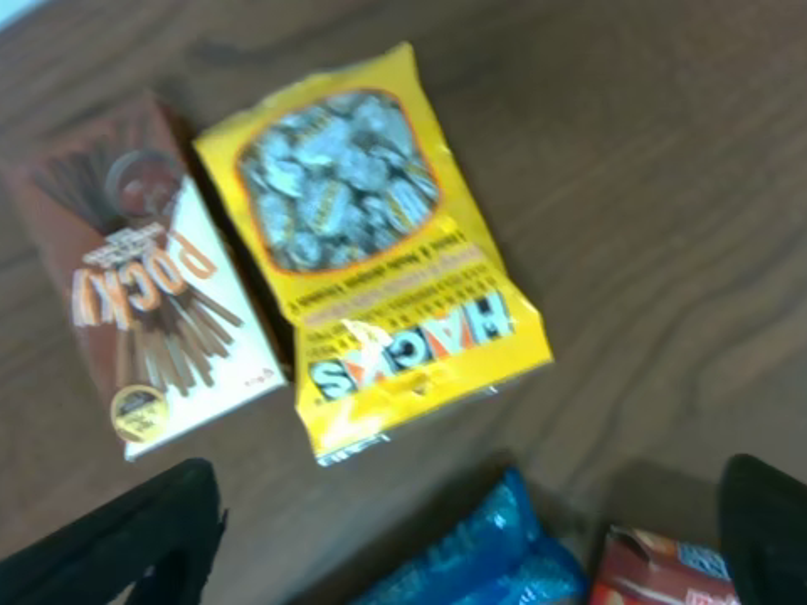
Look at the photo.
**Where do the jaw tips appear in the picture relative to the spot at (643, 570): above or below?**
above

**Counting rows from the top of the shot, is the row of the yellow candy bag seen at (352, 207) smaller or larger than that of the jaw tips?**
smaller

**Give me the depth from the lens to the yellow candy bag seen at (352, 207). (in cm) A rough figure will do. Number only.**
24

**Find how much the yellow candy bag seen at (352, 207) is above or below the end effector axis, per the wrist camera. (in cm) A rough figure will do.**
up 1

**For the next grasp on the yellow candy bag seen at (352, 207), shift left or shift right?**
left

